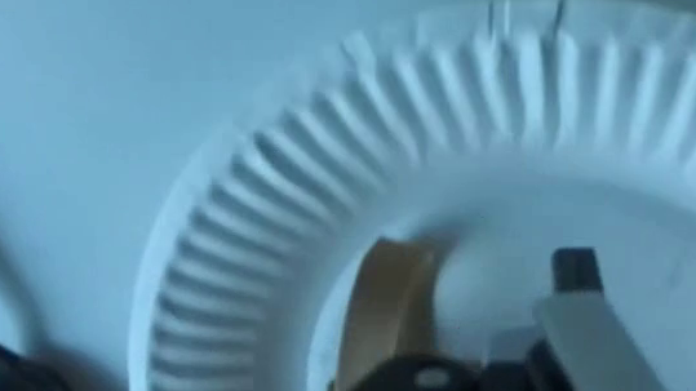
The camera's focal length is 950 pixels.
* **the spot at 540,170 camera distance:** 22 cm
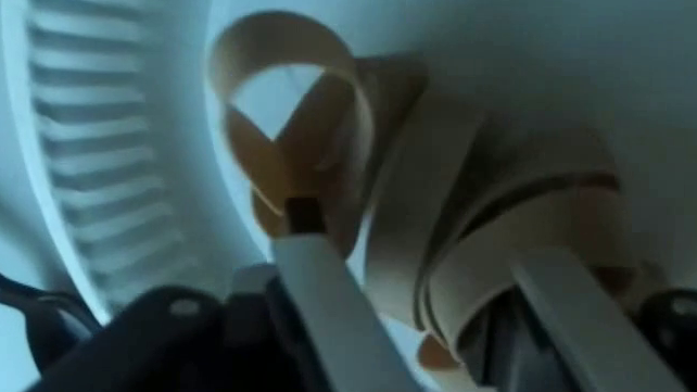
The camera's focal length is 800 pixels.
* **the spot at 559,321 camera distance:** 12 cm
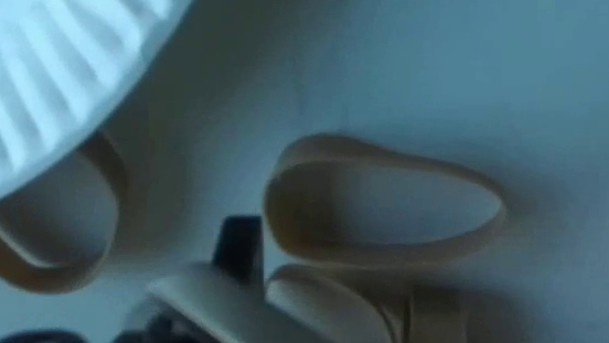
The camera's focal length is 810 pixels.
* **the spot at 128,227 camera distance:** 19 cm
